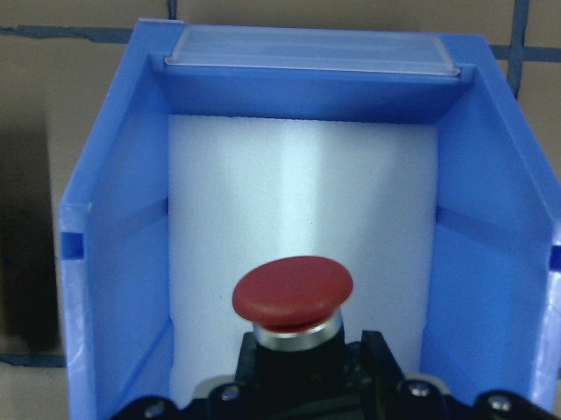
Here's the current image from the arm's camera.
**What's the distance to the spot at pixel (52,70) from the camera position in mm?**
249

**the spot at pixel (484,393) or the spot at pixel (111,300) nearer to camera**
spot at pixel (484,393)

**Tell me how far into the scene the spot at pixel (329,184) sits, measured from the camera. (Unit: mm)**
246

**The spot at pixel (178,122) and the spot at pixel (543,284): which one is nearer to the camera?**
spot at pixel (543,284)

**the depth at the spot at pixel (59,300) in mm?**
270

